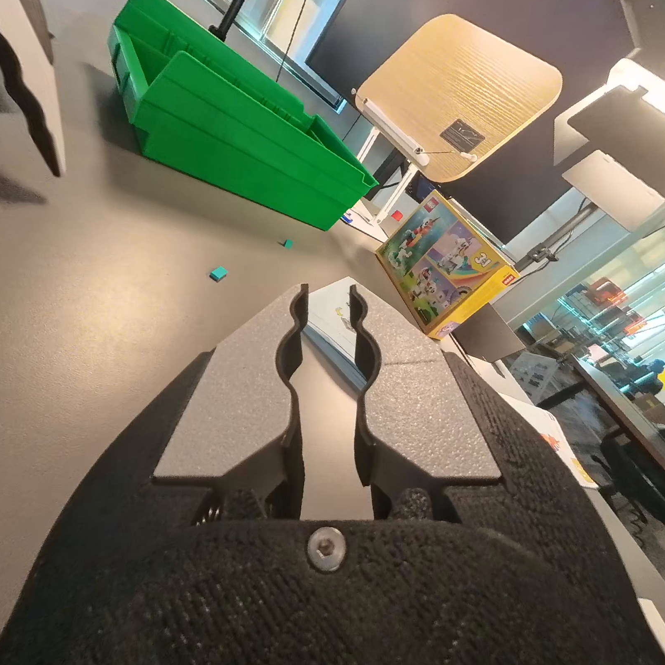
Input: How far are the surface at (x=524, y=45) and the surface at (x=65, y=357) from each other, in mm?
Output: 1977 mm
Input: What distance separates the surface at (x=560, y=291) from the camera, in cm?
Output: 480 cm
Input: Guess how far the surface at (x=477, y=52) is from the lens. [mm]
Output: 569 mm
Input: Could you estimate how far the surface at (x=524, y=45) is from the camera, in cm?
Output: 137 cm
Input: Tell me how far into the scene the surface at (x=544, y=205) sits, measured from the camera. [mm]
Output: 2081 mm
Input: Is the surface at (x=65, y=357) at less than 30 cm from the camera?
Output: yes
